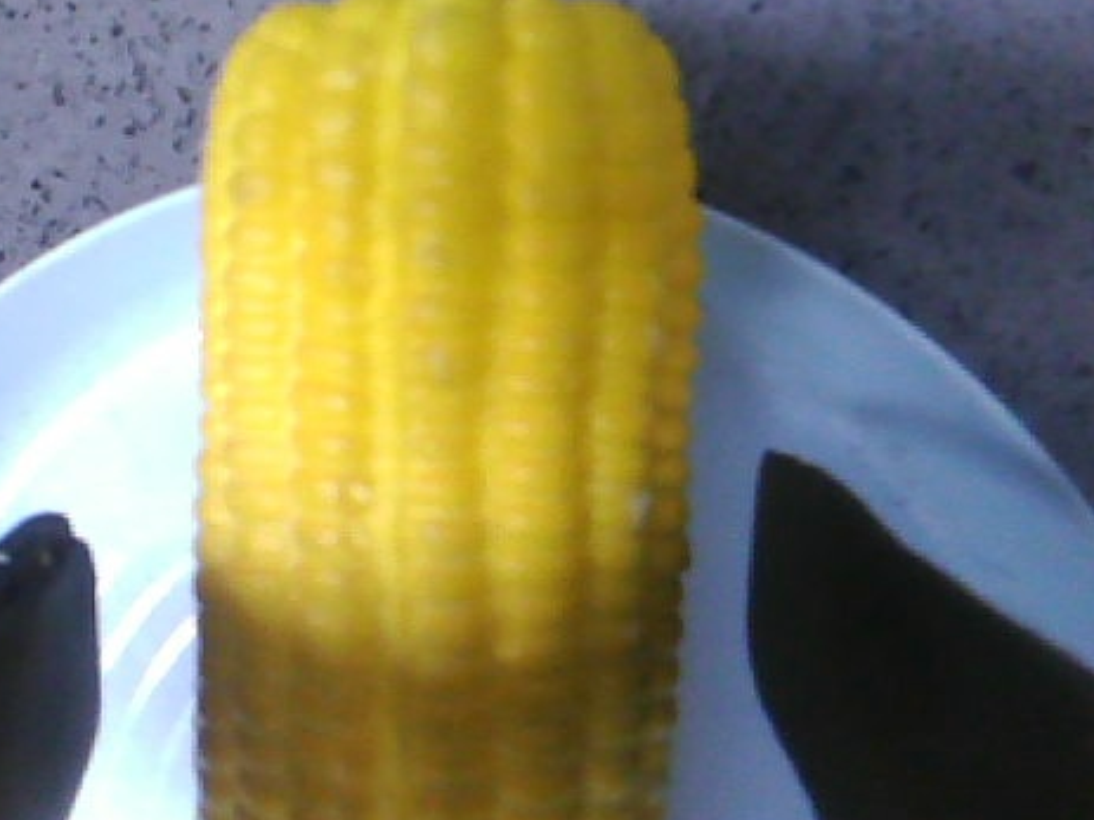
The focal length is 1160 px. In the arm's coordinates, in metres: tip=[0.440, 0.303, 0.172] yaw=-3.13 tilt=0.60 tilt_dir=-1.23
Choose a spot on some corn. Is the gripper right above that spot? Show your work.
Corn: pixel (452, 417)
Spot straight below the gripper: (438, 589)
Gap right in the picture: about 0.006 m
Gap up in the picture: about 0.015 m
Picture right, in the arm's axes = (cos(yaw), sin(yaw)) = (cos(-3.13), sin(-3.13)) = (-1.000, -0.012)
Picture up, in the arm's axes = (-sin(yaw), cos(yaw)) = (0.012, -1.000)
Move = gap right * picture right + gap up * picture up = 0.006 * (-1.000, -0.012) + 0.015 * (0.012, -1.000) = (-0.006, -0.015) m
Goal = tip + move = (0.440, 0.303) + (-0.006, -0.015) = (0.434, 0.288) m
Length of the move = sqrt((-0.006)^2 + (-0.015)^2) = 0.016 m
Lined up (within 0.02 m)? 0.016 < 0.02, so yes
